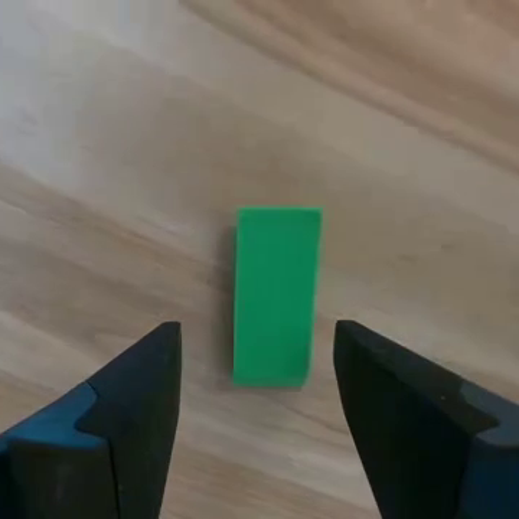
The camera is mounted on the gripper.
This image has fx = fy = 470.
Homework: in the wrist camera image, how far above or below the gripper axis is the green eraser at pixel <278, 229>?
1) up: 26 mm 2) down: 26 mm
1
